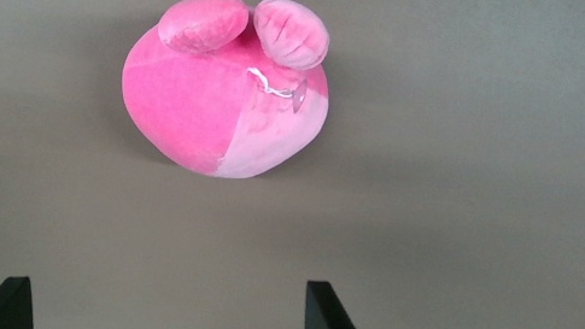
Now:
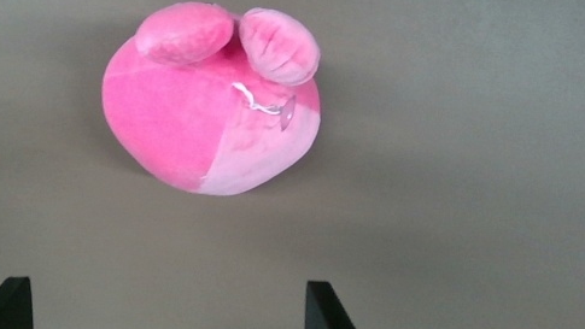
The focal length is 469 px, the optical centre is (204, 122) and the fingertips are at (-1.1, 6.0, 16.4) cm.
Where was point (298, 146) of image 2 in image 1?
[309, 129]
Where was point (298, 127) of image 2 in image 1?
[309, 110]
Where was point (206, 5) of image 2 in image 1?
out of view
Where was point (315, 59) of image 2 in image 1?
[325, 44]
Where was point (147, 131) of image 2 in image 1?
[167, 117]
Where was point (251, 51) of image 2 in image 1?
[265, 37]
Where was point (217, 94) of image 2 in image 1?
[234, 79]
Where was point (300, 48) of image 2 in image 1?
[312, 34]
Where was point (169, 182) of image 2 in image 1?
[187, 166]
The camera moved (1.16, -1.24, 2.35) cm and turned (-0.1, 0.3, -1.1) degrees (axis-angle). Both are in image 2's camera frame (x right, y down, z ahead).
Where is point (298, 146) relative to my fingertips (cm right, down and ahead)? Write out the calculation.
In image 1: (309, 129)
Lens distortion: small
Without the rotation = (309, 129) rotated by (0.1, -0.3, 1.1) degrees = (306, 130)
Parallax in y = 130 - 146 = -16 px
Pixels from centre = 130 - 122 = 8 px
Depth = (focal length * move down - pixels from centre * move ahead) / parallax = (469 * (-1.24) - 8 * 2.35) / (-16) = (-581.56 - 18.8) / (-16) = -600.36 / (-16) = 37.5 cm
Right of the camera = (x - centre x) * depth / focal length = (298 - 204) * 37.5 / 469 = 7.5 cm
Down from the camera = (y - centre y) * depth / focal length = (146 - 122) * 37.5 / 469 = 1.9 cm
From the fingertips = (right, down, depth) - fingertips = (7.5, 1.9, 37.5) - (-1.1, 6.0, 16.4) = (8.6, -4.1, 21.1) cm
Between the fingers? no
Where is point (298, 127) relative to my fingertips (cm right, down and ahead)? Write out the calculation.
In image 1: (309, 110)
Lens distortion: small
Without the rotation = (309, 110) rotated by (0.1, -0.3, 1.1) degrees = (307, 111)
Parallax in y = 111 - 127 = -16 px
Pixels from centre = 111 - 122 = -11 px
Depth = (focal length * move down - pixels from centre * move ahead) / parallax = (469 * (-1.24) - (-11) * 2.35) / (-16) = (-581.56 - (-25.85)) / (-16) = -555.71 / (-16) = 34.7 cm
Right of the camera = (x - centre x) * depth / focal length = (298 - 204) * 34.7 / 469 = 7.0 cm
Down from the camera = (y - centre y) * depth / focal length = (127 - 122) * 34.7 / 469 = 0.4 cm
From the fingertips = (right, down, depth) - fingertips = (7.0, 0.4, 34.7) - (-1.1, 6.0, 16.4) = (8.1, -5.6, 18.3) cm
Between the fingers? no
